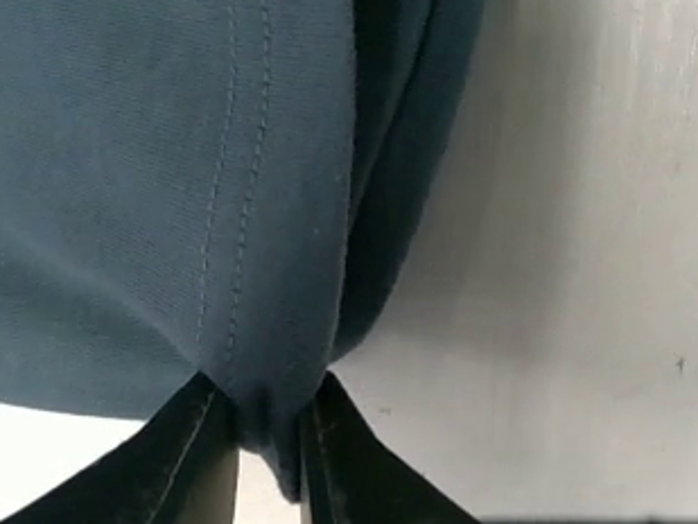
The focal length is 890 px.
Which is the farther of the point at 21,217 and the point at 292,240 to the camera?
the point at 21,217

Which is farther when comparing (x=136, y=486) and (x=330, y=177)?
(x=330, y=177)

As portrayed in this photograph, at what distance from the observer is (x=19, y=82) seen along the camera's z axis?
159mm

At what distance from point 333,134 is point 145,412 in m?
0.076

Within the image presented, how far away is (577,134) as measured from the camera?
0.139m

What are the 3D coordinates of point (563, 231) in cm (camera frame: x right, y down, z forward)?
(3.5, -0.5, 14.6)

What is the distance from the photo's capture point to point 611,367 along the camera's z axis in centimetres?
15.3

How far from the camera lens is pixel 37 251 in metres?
0.171

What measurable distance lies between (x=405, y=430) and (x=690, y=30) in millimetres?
87

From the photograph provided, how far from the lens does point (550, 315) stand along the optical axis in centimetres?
15.3

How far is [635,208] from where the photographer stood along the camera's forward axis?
0.141 meters

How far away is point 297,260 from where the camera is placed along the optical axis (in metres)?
0.143

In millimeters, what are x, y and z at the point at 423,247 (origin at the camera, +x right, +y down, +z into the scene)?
(13, -2, 155)

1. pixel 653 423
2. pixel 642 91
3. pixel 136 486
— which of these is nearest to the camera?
pixel 136 486

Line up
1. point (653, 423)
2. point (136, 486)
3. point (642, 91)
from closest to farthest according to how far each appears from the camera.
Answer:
point (136, 486) → point (642, 91) → point (653, 423)

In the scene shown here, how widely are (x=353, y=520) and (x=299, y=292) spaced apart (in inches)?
2.51

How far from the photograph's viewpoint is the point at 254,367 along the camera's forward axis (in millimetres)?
142

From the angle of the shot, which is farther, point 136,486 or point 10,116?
point 10,116

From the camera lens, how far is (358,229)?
0.153 meters

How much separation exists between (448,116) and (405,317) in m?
0.039

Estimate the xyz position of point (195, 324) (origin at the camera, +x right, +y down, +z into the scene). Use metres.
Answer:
(-0.028, 0.011, 0.158)

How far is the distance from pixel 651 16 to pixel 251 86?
61mm

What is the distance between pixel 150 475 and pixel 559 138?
8.2cm
